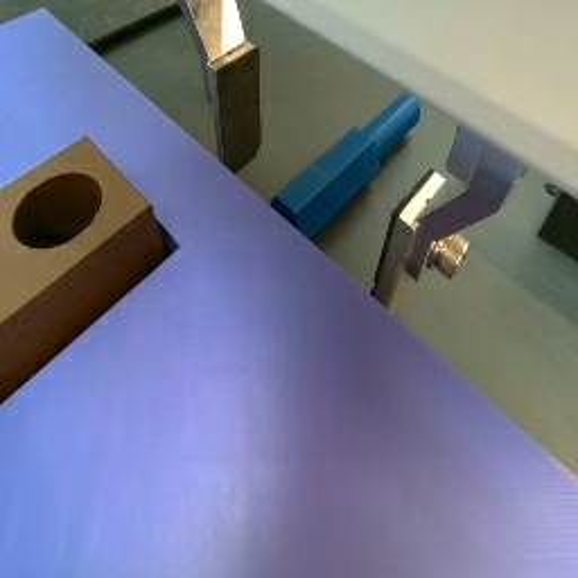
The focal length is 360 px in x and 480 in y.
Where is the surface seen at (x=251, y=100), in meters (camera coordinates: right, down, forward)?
(-0.013, -0.063, 0.156)

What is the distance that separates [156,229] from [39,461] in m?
0.043

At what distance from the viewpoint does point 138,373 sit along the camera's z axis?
0.235 feet

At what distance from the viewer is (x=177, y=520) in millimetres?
59

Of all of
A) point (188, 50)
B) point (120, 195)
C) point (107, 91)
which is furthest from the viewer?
point (188, 50)

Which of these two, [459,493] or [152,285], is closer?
[459,493]

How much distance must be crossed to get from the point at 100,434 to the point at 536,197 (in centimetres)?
20.6

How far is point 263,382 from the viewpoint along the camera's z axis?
2.78 inches

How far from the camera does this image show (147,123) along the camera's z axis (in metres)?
0.113

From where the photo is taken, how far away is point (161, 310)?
79 mm

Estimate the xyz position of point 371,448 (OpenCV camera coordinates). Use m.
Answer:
(0.016, 0.022, 0.065)

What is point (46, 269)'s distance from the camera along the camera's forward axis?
7.1 centimetres

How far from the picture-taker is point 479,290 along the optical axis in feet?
0.492

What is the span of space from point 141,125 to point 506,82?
0.100 m

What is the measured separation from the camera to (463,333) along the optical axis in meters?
0.140

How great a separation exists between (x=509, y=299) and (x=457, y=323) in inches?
1.06

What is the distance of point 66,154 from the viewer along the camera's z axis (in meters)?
0.088

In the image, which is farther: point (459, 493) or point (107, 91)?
point (107, 91)

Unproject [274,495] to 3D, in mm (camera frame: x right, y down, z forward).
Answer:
(-1, 26, 61)

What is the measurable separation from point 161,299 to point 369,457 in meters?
0.051

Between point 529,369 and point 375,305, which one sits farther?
point 529,369

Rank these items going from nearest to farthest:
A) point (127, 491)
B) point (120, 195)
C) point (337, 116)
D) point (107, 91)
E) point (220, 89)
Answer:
point (127, 491) < point (120, 195) < point (107, 91) < point (220, 89) < point (337, 116)

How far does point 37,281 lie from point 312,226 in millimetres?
104
